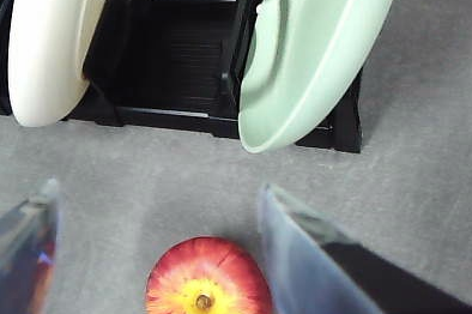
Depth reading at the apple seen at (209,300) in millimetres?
Its depth is about 292 mm.
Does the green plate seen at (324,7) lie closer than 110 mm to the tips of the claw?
Nope.
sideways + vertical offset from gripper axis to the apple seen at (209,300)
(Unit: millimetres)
You'd go 26 mm right and 136 mm down.
